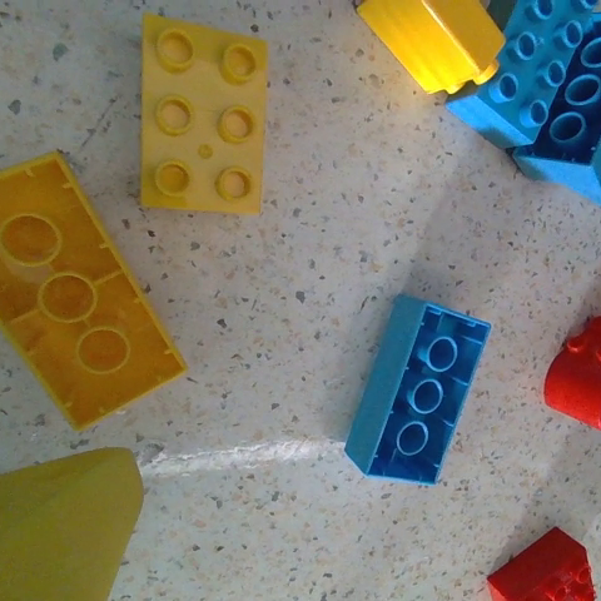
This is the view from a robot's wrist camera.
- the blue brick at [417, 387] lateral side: Right
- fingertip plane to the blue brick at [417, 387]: 3 inches
